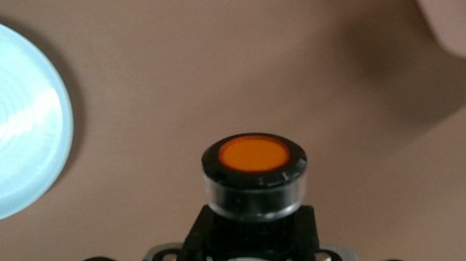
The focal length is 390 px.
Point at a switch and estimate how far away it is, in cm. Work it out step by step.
Location: (254, 175)
Endpoints: (204, 177), (304, 177)
Span in the image = 304 - 204 = 100 px
Actual span ≈ 3.3 cm
Distance = focal length * actual span / span in the image = 390 * 3.3 / 100 = 12.9 cm
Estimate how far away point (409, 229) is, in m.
0.45
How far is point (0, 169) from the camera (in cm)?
35.0
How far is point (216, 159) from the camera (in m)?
0.14
